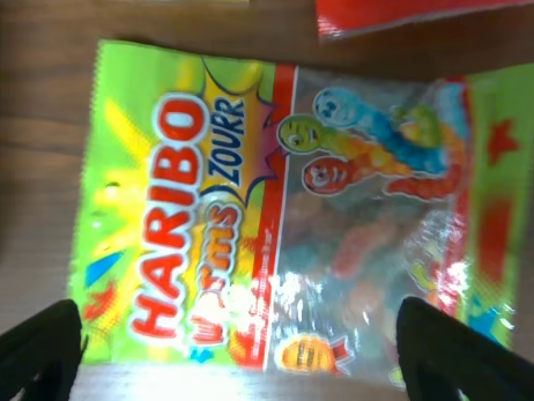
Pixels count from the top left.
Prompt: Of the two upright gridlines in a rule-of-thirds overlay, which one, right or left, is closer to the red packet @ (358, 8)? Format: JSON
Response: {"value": "right"}

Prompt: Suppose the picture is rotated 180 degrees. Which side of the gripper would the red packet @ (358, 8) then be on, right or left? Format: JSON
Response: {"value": "left"}

